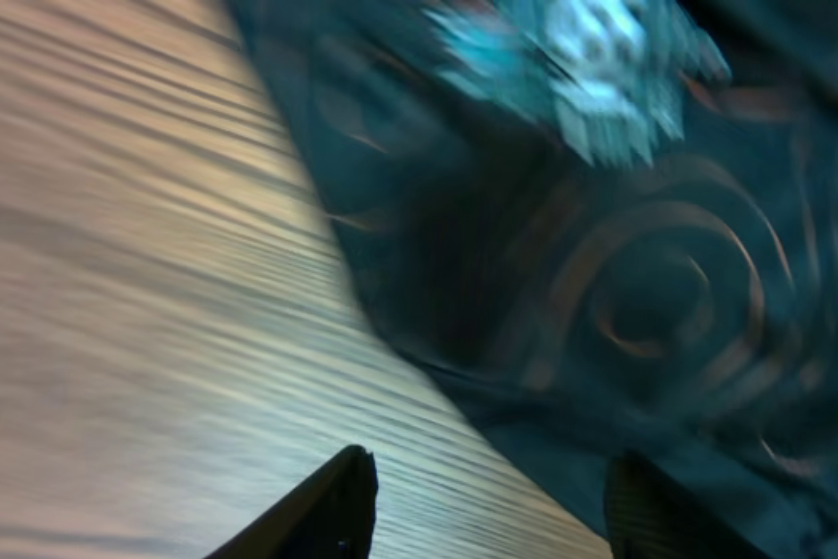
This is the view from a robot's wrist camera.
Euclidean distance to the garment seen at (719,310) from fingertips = 100mm.
